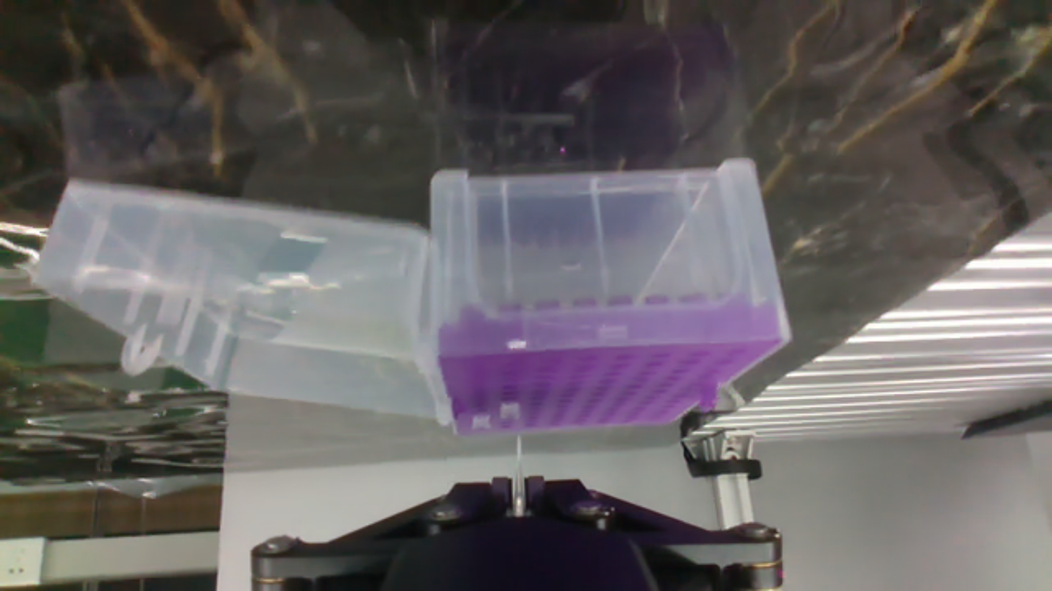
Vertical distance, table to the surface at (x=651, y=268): 26 mm
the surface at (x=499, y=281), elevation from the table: 28 mm
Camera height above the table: 84 mm
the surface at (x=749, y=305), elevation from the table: 37 mm
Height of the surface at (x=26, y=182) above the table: 0 mm
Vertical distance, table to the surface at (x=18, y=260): 0 mm
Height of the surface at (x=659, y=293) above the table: 33 mm
